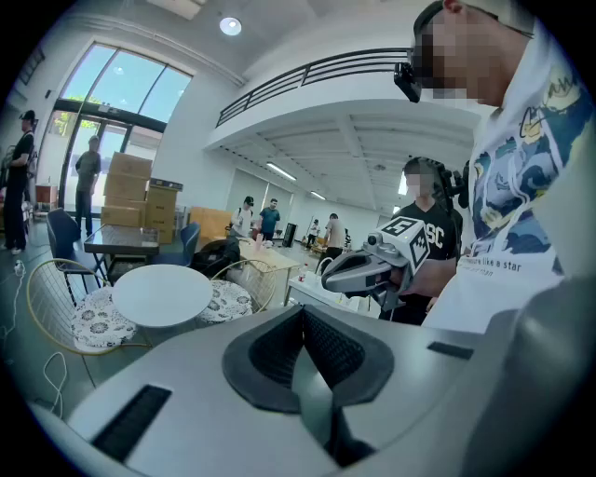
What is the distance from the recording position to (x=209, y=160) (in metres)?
3.521

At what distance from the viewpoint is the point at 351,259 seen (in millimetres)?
229

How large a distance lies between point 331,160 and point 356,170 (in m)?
0.677

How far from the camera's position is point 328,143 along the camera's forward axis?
234.6cm

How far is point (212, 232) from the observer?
4137 millimetres

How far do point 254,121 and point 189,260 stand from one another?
220.9 centimetres

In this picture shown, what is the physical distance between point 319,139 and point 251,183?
3533mm

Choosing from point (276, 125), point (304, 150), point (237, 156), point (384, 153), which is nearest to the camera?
point (276, 125)

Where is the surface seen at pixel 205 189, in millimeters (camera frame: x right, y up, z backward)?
(-2911, 1494, -3741)

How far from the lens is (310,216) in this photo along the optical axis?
605.1 cm

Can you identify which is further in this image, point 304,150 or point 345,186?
point 345,186

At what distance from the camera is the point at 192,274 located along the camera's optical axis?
0.699 meters

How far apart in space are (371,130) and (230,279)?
3.003 metres

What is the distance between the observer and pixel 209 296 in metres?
0.585

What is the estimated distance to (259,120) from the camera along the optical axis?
1.744 metres

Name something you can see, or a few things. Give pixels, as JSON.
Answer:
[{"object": "table", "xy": [160, 293]}]

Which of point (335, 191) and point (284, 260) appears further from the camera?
point (335, 191)

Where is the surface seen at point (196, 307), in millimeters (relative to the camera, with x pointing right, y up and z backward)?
(-446, -300, -488)
